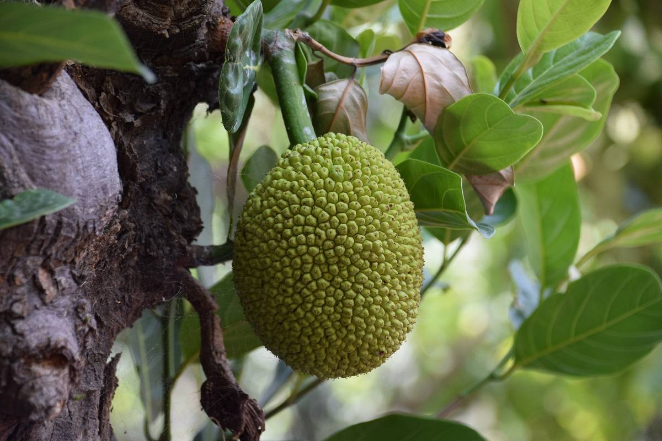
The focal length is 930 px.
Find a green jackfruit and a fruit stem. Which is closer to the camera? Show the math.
Green jackfruit: pixel (330, 258), depth ~ 74.9 cm
Fruit stem: pixel (288, 85), depth ~ 82.5 cm
Comparison: 74.9 < 82.5
Closer: green jackfruit
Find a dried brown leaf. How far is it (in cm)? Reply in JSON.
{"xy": [425, 80], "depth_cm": 82.4}
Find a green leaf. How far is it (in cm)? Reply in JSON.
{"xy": [550, 223], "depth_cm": 110.4}
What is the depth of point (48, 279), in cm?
67.2
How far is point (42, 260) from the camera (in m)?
0.66
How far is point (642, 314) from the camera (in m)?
1.00
